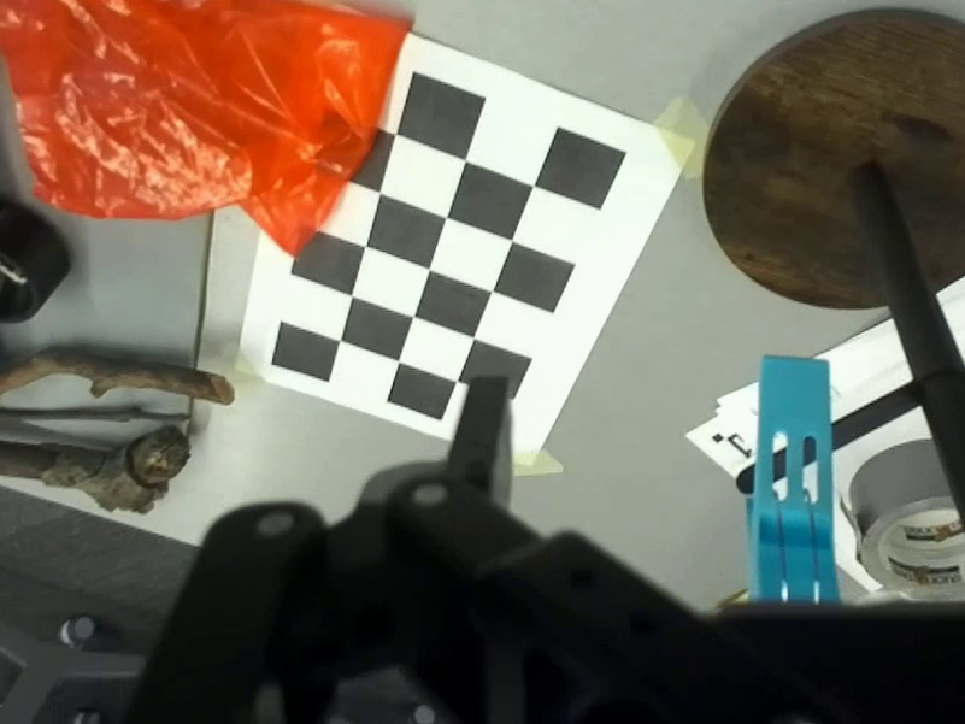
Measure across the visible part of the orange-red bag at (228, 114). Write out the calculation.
True size ≈ 18.5 cm
Opposite edges: (7, 64), (369, 147)
Apparent size = √((369 − 7)² + (147 − 64)²) = 371 px
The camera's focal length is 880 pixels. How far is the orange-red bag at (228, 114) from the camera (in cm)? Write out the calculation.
Distance from the camera = focal length × true size / apparent size = 880 × 18.5 / 371 = 43.9 cm
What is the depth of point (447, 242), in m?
0.53
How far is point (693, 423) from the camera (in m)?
0.59
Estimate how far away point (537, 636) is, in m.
0.09
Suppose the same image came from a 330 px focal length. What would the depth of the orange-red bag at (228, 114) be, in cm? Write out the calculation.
Distance from the camera = focal length × true size / apparent size = 330 × 18.5 / 371 = 16.5 cm
